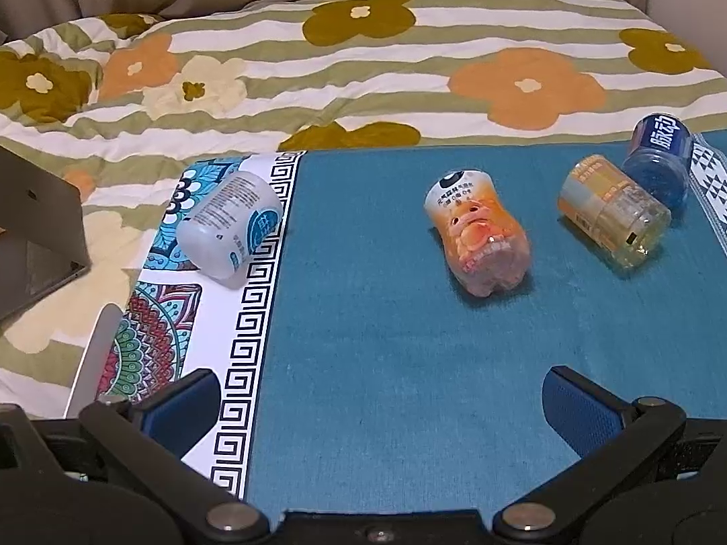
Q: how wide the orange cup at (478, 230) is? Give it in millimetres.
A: roughly 57 mm
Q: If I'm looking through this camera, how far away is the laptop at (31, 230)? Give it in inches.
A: roughly 27 in
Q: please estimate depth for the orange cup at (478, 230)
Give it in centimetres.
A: roughly 36 cm
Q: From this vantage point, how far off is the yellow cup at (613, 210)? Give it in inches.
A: roughly 14 in
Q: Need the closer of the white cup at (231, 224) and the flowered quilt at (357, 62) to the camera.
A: the white cup
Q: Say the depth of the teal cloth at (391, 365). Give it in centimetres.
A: roughly 36 cm
